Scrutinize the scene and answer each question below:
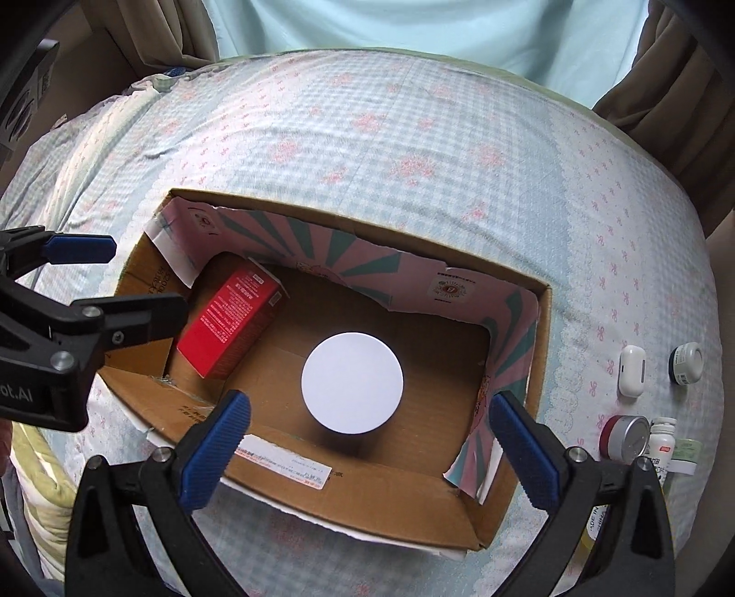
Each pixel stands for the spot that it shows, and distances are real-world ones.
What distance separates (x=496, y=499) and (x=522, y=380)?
0.072 meters

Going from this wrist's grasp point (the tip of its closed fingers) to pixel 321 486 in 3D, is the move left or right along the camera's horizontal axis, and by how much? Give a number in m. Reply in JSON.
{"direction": "left", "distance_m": 0.028}

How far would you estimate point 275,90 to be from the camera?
37.1cm

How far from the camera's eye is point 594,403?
0.211 meters

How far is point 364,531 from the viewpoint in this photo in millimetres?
115

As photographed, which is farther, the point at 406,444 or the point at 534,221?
the point at 534,221

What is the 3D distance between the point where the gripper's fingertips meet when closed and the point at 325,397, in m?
0.060

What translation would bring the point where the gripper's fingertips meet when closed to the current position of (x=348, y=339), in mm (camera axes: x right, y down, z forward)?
(-13, -20, 60)

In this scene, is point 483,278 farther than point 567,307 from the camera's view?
No

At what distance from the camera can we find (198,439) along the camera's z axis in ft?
0.233

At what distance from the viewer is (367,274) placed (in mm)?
208

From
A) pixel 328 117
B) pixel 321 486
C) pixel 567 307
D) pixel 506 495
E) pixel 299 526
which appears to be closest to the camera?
pixel 506 495

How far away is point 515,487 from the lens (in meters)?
0.117

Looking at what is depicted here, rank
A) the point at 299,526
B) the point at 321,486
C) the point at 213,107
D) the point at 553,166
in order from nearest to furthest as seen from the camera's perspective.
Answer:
the point at 321,486, the point at 299,526, the point at 553,166, the point at 213,107

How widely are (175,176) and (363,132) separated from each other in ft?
0.970

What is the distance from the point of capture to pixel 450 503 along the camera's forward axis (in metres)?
0.155

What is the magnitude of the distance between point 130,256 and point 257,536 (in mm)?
278

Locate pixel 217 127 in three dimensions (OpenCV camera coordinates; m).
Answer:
(-0.256, -0.320, 0.351)

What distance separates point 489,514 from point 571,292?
9.27 inches

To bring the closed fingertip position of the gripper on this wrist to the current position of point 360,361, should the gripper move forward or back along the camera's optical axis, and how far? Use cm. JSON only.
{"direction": "forward", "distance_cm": 5.5}

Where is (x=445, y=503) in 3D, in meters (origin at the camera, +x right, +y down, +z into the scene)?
(0.053, 0.128, 0.154)

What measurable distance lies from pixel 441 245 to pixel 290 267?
0.507ft

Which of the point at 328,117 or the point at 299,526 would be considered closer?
the point at 299,526

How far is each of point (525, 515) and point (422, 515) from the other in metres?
0.146

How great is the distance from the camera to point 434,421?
218 millimetres

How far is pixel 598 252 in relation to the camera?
0.249 m

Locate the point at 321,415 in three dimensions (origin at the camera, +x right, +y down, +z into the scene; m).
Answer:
(-0.030, 0.066, 0.176)
